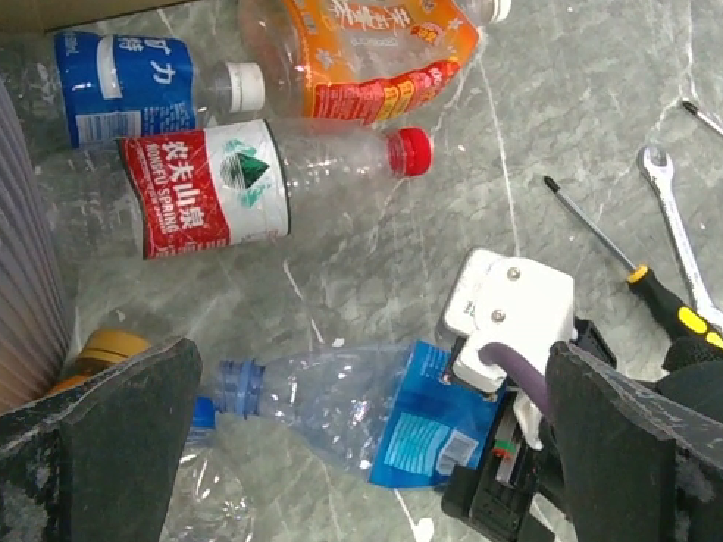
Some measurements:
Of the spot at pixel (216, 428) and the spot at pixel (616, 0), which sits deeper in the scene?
the spot at pixel (616, 0)

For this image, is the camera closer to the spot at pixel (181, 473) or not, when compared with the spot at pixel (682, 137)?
yes

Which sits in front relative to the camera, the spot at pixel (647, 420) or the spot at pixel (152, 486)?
the spot at pixel (647, 420)

